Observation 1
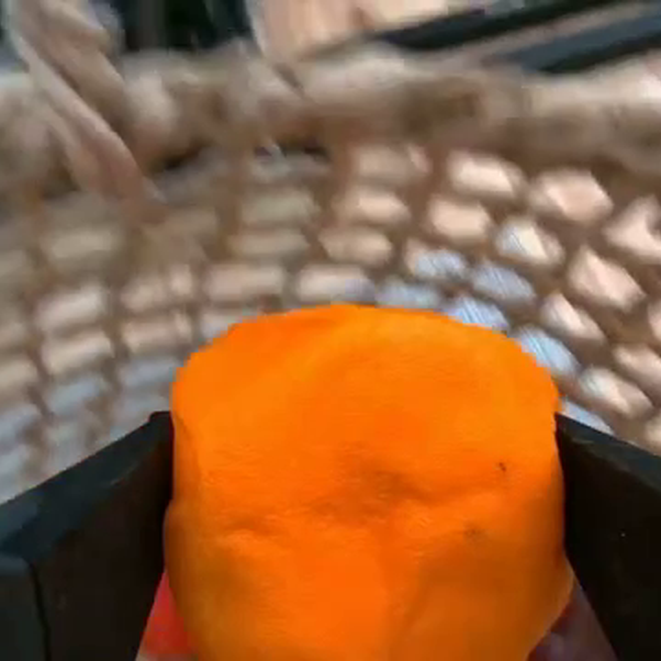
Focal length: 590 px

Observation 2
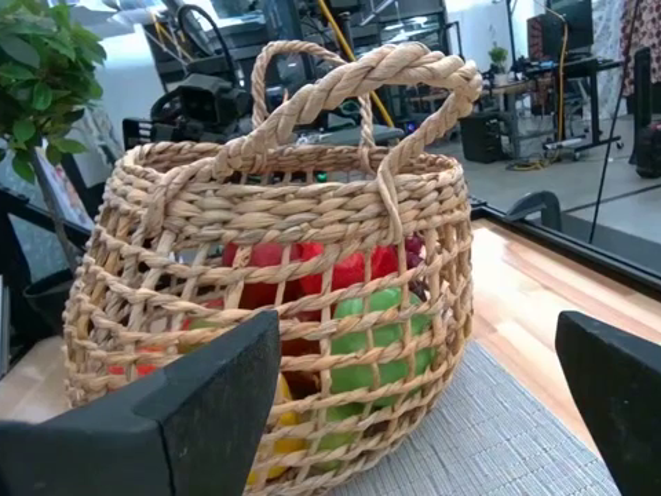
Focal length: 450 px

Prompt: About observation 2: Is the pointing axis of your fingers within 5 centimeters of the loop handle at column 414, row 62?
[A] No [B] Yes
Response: [A] No

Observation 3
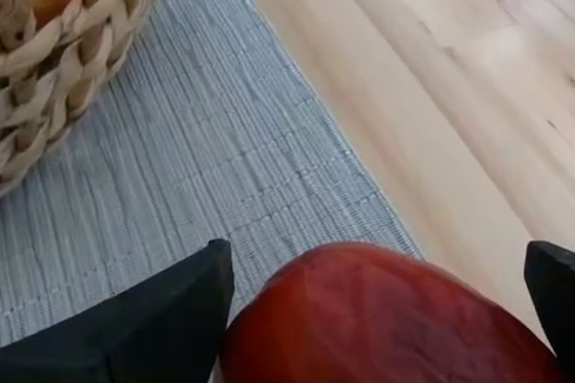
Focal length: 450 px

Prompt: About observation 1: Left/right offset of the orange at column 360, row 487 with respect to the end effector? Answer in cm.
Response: Left by 0.3 centimeters.

